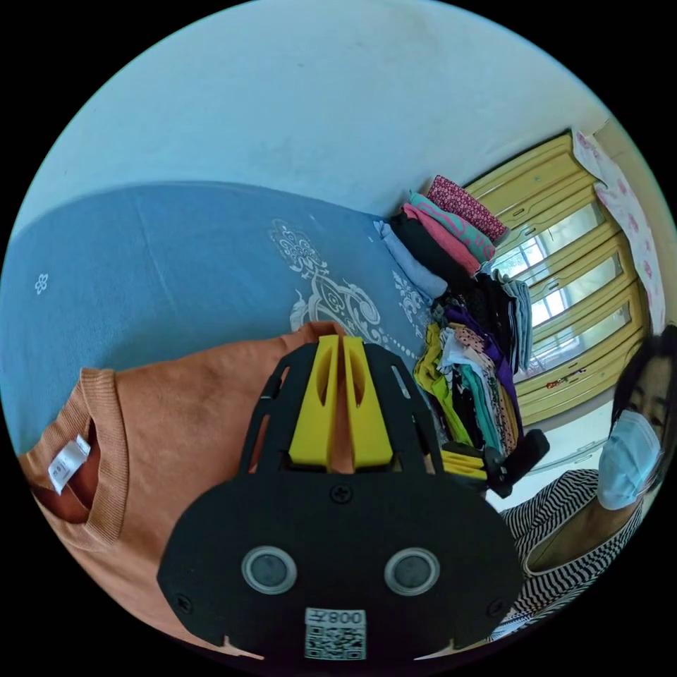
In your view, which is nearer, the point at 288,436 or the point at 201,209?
the point at 288,436

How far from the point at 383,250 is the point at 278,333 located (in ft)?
2.48

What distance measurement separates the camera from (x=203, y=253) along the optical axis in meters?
0.25

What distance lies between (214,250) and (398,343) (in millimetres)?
519

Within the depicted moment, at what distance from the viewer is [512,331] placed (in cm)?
80.0

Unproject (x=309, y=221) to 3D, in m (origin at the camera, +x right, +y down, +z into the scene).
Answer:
(-0.096, -0.360, 0.509)

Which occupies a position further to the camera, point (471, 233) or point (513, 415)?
point (471, 233)

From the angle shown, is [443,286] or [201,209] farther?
[443,286]

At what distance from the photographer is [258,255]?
33.1 centimetres

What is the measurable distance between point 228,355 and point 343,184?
755 mm

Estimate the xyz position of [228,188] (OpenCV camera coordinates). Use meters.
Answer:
(-0.263, -0.364, 0.328)

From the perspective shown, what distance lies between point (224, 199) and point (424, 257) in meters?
0.85

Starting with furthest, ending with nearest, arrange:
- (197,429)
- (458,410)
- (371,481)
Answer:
1. (458,410)
2. (197,429)
3. (371,481)

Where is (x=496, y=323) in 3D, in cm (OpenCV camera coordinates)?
(75.5, -11.0, 79.6)

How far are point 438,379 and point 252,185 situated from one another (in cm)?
77.3

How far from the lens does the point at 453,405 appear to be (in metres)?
0.55

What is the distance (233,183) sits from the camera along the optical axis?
0.34 m

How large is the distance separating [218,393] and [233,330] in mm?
93

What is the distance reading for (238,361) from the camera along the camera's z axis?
0.23m

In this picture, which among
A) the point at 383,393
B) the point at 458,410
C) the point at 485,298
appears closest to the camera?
the point at 383,393

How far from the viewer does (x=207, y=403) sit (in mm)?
184

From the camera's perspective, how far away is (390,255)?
0.89 m

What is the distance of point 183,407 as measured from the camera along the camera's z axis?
159mm
